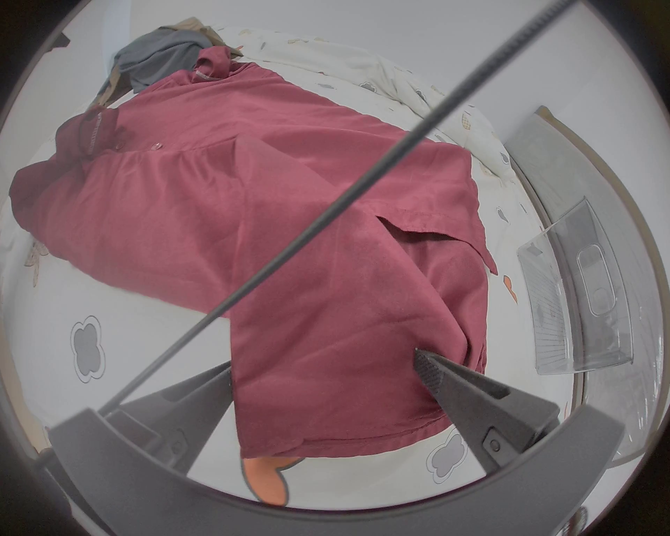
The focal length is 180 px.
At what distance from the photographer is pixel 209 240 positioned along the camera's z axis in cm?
9.6

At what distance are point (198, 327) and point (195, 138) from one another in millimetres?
170

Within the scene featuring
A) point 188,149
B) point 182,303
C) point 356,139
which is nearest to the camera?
point 182,303

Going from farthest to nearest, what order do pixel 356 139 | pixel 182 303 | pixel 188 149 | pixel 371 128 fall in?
1. pixel 371 128
2. pixel 356 139
3. pixel 188 149
4. pixel 182 303

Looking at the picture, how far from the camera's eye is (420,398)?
85 millimetres

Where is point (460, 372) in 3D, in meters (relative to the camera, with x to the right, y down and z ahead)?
(0.053, 0.044, 0.060)

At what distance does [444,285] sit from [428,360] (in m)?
0.066

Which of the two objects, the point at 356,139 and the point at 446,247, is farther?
the point at 356,139

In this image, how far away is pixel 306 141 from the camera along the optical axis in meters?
0.149

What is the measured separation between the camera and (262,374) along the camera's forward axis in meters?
0.077

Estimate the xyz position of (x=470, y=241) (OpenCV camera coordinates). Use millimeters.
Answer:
(118, -23, 134)

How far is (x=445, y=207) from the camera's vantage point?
0.156 metres

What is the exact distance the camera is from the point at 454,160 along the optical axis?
219 mm

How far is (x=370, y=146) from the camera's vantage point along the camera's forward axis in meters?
0.174

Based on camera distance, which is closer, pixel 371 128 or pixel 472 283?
pixel 472 283

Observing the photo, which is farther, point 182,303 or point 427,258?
point 427,258

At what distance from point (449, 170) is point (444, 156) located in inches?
1.26

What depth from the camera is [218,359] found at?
0.080m

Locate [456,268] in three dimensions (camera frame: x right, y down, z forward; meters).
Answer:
(0.097, 0.000, 0.127)

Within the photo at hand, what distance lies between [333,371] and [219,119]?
0.823 ft

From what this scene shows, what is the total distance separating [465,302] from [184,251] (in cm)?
18.9

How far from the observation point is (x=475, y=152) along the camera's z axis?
0.340 m
